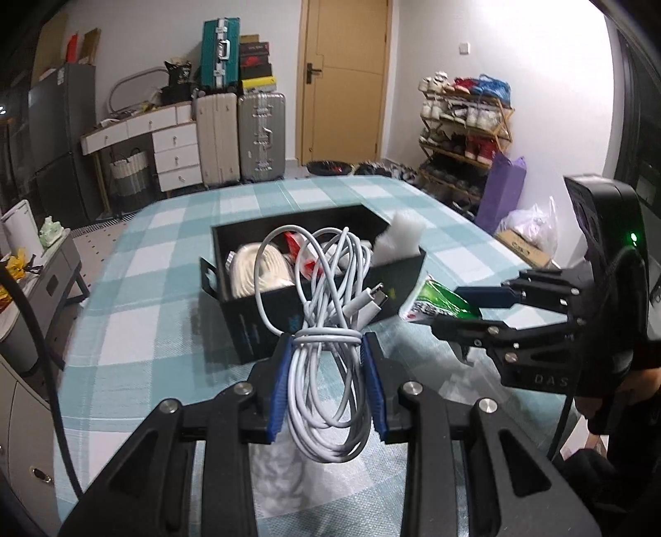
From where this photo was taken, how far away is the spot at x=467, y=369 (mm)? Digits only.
202
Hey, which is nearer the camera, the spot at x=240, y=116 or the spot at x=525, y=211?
spot at x=525, y=211
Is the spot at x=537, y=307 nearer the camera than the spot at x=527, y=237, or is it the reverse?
spot at x=537, y=307
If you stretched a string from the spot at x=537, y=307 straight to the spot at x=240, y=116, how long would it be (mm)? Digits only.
1930
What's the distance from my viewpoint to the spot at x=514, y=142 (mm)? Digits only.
1119
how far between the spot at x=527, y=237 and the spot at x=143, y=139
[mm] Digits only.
2808
